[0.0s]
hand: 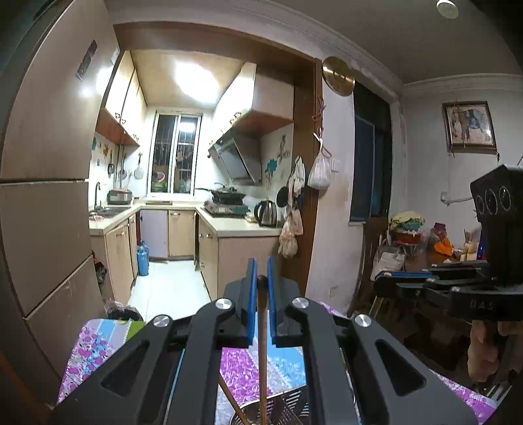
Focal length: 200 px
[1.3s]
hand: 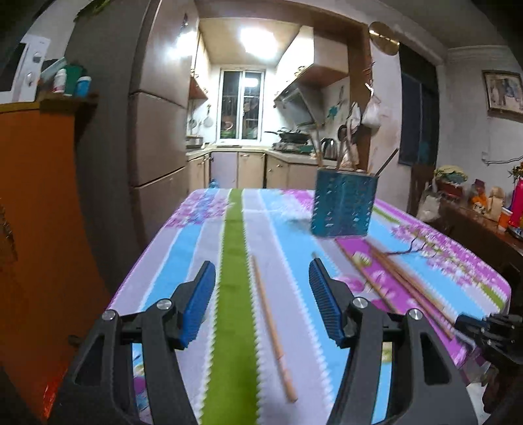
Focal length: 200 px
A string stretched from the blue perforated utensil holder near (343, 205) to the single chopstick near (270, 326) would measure 28 centimeters.
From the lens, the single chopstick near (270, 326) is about 19 centimeters away.
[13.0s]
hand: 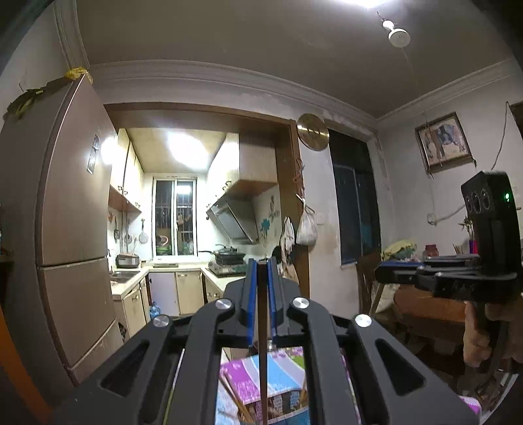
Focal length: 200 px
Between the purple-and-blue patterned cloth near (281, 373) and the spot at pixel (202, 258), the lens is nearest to the purple-and-blue patterned cloth near (281, 373).
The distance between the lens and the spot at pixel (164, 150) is 231 centimeters.
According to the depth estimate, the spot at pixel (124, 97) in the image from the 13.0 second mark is 100 centimeters from the camera.
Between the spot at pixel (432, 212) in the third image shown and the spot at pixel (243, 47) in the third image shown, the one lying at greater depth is the spot at pixel (432, 212) in the third image shown.
